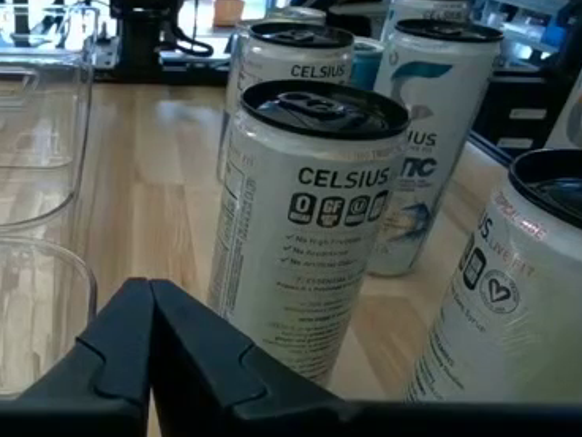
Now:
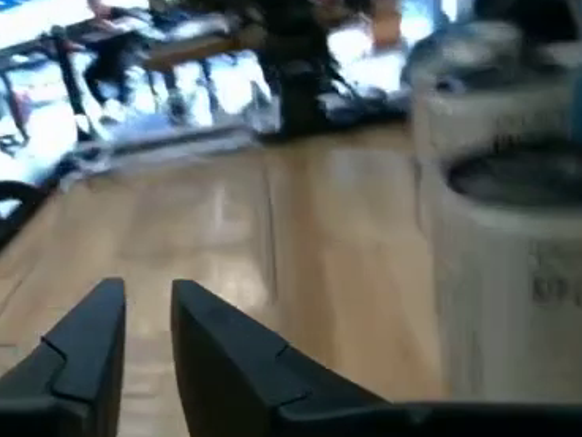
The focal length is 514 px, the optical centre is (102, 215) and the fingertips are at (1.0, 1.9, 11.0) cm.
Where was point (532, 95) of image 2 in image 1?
[323, 51]
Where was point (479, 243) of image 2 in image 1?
[257, 158]
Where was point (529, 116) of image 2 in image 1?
[317, 68]
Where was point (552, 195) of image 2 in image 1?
[322, 122]
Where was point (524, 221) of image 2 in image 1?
[296, 143]
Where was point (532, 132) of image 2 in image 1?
[317, 80]
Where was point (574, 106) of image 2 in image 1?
[351, 80]
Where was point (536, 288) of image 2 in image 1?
[293, 203]
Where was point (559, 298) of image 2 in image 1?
[309, 215]
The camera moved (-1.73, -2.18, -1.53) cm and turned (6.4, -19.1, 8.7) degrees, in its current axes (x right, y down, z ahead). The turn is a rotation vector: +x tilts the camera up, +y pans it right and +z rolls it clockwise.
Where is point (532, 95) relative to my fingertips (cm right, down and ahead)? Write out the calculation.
Match in image 1: (323, 51)
Lens distortion: small
Without the rotation = (323, 51) rotated by (-6.4, 19.1, -8.7) degrees = (524, 32)
Parallax in y = 32 - 95 = -63 px
Pixels from centre = 32 - 215 = -183 px
Depth = (focal length * move down - pixels from centre * move ahead) / parallax = (514 * (-2.18) - (-183) * (-1.53)) / (-63) = (-1120.52 - 279.99) / (-63) = -1400.51 / (-63) = 22.2 cm
Right of the camera: about 18.8 cm
Down from the camera: about -5.2 cm
From the fingertips = (right, down, depth) - fingertips = (18.8, -5.2, 22.2) - (1.0, 1.9, 11.0) = (17.8, -7.1, 11.2) cm
Would the fingertips close on that exact spot? no
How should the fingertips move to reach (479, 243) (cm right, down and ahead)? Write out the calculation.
Match in image 1: (257, 158)
Lens distortion: small
Without the rotation = (257, 158) rotated by (-6.4, 19.1, -8.7) degrees = (462, 170)
Parallax in y = 170 - 243 = -73 px
Pixels from centre = 170 - 215 = -45 px
Depth = (focal length * move down - pixels from centre * move ahead) / parallax = (514 * (-2.18) - (-45) * (-1.53)) / (-73) = (-1120.52 - 68.85) / (-73) = -1189.37 / (-73) = 16.3 cm
Right of the camera = (x - centre x) * depth / focal length = (479 - 102) * 16.3 / 514 = 12.0 cm
Down from the camera = (y - centre y) * depth / focal length = (243 - 215) * 16.3 / 514 = 0.9 cm
From the fingertips = (right, down, depth) - fingertips = (12.0, 0.9, 16.3) - (1.0, 1.9, 11.0) = (11.0, -1.0, 5.3) cm
Would the fingertips close on that exact spot? no
